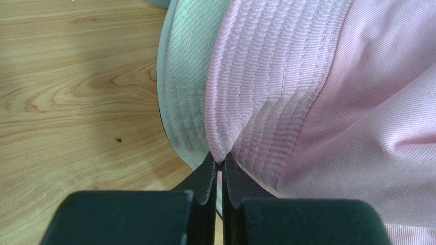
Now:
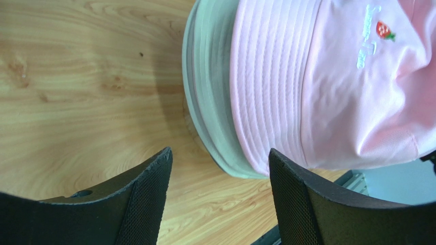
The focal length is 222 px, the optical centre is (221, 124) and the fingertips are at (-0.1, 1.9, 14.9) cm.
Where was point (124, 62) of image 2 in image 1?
[99, 161]
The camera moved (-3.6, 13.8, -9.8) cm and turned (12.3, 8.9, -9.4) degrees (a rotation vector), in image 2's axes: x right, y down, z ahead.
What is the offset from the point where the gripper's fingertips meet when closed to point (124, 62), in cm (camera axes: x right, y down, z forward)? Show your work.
Match in image 1: (99, 161)
Lens distortion: small
Without the rotation = (99, 161) rotated by (-12.3, -8.9, 9.4) degrees = (31, 192)
Shift in y = 192 - 62 = 130 px
Pixels from centre = 192 - 124 = 68 px
Depth = (focal length * move down - pixels from centre * move ahead) / shift = (222 * 13.8 - 68 * (-9.8)) / 130 = (3063.6 - (-666.4)) / 130 = 3730 / 130 = 28.7 cm
Right of the camera = (x - centre x) * depth / focal length = (124 - 221) * 28.7 / 222 = -12.5 cm
Down from the camera = (y - centre y) * depth / focal length = (62 - 124) * 28.7 / 222 = -8.0 cm
From the fingertips = (right, down, depth) - fingertips = (-12.5, -8.0, 28.7) - (-0.1, 1.9, 14.9) = (-12.4, -9.9, 13.8) cm
Is that point where the fingertips would close? no
